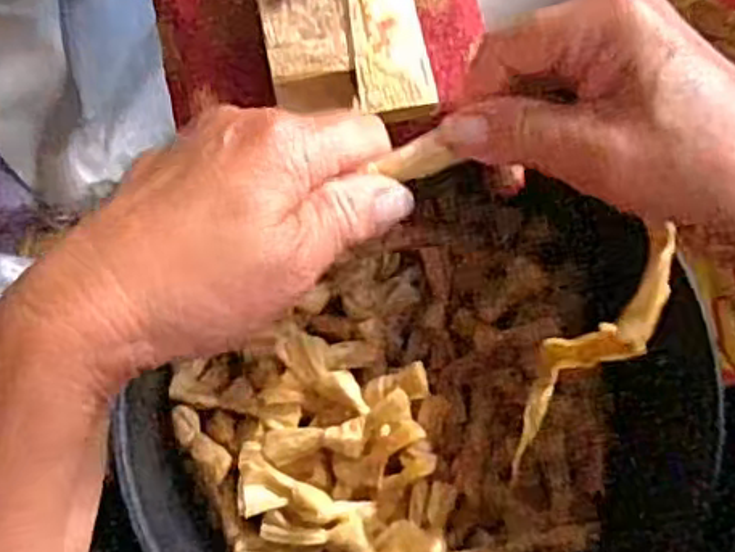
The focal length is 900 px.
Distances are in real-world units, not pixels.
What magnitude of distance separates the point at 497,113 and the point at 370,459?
0.956 feet

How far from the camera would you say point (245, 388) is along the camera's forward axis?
1.774ft

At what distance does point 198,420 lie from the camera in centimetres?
54.2

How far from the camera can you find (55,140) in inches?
29.12

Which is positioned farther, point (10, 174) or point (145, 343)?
point (10, 174)

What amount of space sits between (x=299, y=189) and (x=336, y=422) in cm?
28.4

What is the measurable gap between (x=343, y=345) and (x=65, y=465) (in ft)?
0.972

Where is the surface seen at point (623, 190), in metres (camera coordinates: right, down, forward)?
(0.078, -0.027, 0.276)

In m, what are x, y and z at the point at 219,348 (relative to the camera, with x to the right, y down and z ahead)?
(-0.043, 0.020, 0.260)

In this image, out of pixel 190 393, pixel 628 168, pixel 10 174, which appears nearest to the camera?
pixel 628 168

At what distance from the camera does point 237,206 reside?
25.4cm

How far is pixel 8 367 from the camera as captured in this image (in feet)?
0.800

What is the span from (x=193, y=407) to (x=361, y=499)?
110 mm

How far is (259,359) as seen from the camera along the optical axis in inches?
21.45

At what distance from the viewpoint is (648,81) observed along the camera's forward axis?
0.263 metres

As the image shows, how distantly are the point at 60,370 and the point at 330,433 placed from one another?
0.288 meters

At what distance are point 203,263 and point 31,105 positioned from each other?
53.5cm

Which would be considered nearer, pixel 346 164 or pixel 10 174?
pixel 346 164

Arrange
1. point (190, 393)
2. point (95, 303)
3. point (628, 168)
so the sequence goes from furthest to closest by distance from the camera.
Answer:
point (190, 393) → point (628, 168) → point (95, 303)

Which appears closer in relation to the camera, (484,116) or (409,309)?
(484,116)

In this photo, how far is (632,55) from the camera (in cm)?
26.4

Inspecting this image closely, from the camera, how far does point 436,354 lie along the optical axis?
0.581 metres

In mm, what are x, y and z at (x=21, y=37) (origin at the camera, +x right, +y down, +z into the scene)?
(-276, -189, 685)
